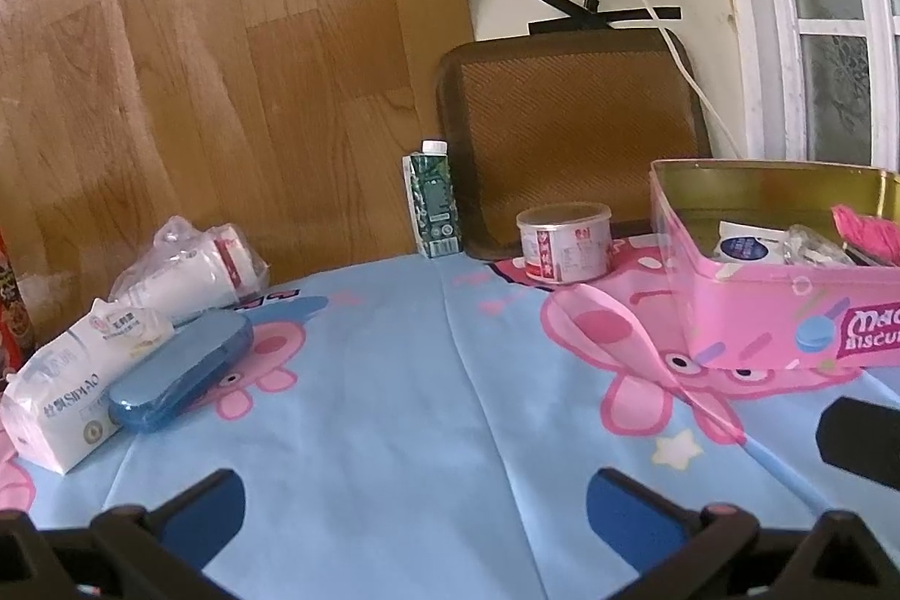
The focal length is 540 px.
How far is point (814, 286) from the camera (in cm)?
25.0
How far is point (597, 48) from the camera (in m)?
0.579
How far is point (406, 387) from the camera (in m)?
0.344
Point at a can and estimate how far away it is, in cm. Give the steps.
Position in the image: (562, 237)
Edges: (522, 246), (610, 240)
Size in pixels = √((610 − 522)² + (246 − 240)²) = 88 px
True size ≈ 7.6 cm
Distance from the camera = focal length × true size ÷ size in pixels = 540 × 7.6 ÷ 88 = 46.6 cm
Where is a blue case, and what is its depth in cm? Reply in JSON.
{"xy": [150, 393], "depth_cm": 34.2}
